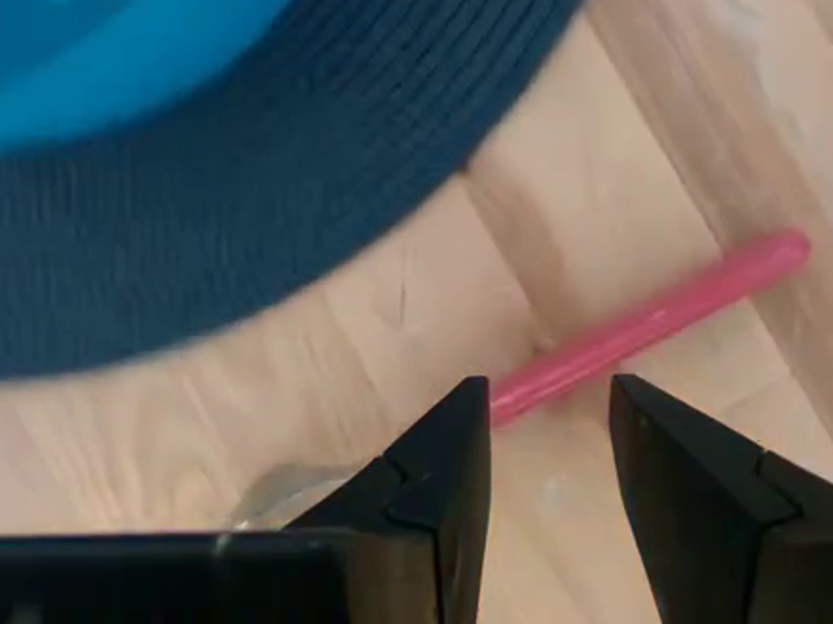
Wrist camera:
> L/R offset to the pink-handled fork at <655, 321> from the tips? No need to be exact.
The off-center distance of the pink-handled fork at <655, 321> from the gripper centerline is 1 inch right.
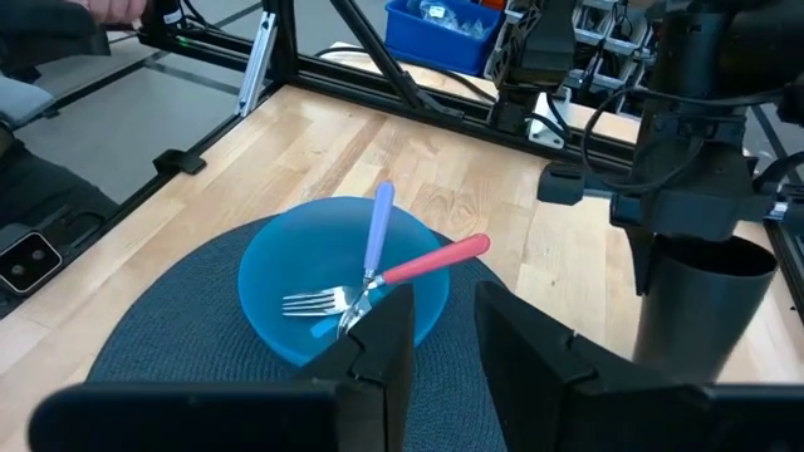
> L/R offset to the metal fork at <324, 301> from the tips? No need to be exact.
The off-center distance of the metal fork at <324, 301> from the gripper centerline is 3 inches left.
